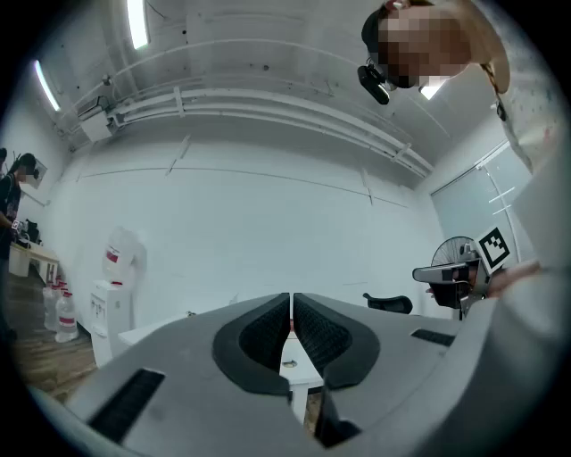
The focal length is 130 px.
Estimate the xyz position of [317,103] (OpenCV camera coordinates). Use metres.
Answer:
(0.310, -1.323, 1.112)

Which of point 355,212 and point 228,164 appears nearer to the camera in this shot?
point 228,164

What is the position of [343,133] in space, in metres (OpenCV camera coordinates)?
(0.673, -1.150, 1.383)

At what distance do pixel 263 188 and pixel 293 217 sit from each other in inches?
16.29

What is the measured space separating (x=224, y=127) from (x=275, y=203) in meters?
1.415

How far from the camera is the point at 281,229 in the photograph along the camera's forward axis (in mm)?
1199

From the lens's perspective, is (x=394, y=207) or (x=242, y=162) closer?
(x=242, y=162)

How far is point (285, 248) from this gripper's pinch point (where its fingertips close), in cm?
104.8

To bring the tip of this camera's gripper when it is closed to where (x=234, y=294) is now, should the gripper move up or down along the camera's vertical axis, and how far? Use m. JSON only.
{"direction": "down", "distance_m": 0.472}

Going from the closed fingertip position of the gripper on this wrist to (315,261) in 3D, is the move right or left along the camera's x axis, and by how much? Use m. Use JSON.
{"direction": "right", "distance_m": 0.237}

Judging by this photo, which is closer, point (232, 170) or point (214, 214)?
point (214, 214)

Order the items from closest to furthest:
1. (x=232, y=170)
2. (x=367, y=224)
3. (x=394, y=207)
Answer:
1. (x=232, y=170)
2. (x=367, y=224)
3. (x=394, y=207)

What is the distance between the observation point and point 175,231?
38.73 inches

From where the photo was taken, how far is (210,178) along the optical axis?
4.003 feet

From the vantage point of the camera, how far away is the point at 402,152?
1.426m

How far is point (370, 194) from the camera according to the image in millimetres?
1625

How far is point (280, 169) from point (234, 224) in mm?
799

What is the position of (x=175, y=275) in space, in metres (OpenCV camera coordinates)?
(-0.917, 0.392, 0.874)

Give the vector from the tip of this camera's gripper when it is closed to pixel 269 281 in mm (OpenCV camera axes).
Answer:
(-153, 384, 922)

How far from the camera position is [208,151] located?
1329 millimetres

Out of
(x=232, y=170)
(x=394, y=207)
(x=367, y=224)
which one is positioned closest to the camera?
(x=232, y=170)

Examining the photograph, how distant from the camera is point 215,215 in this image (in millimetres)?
1113

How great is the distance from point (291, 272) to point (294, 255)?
0.487 ft

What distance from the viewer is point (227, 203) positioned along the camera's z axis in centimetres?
117.1

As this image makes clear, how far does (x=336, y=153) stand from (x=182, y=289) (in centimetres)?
240.7

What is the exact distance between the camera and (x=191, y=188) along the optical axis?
44.90 inches

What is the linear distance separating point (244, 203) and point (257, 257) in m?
0.516
